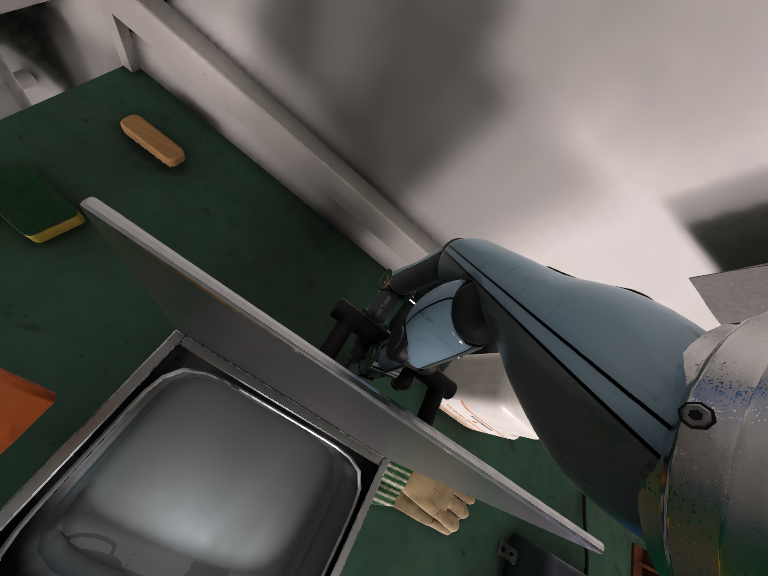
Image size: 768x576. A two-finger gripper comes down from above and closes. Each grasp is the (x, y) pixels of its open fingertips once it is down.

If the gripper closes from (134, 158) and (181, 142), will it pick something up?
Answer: Yes

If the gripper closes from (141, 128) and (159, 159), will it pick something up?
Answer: No

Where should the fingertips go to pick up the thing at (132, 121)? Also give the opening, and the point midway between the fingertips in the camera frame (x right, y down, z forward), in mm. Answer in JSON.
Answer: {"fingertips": [[140, 164], [168, 132]], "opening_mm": 83, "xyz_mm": [-404, -247, 495]}

